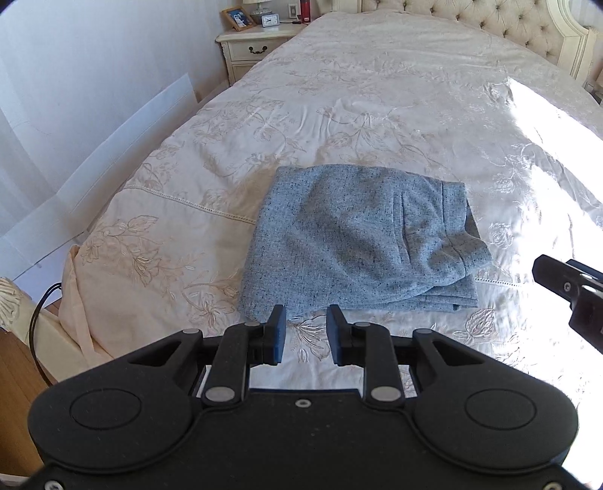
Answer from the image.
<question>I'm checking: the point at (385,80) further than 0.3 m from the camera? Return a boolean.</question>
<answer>true</answer>
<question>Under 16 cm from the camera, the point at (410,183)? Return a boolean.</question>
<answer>false</answer>
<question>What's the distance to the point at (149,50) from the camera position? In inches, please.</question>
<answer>Its depth is about 36 in.</answer>
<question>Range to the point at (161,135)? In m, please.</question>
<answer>Depth: 1.22 m.</answer>
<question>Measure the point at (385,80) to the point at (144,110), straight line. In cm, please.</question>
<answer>approx 108 cm</answer>
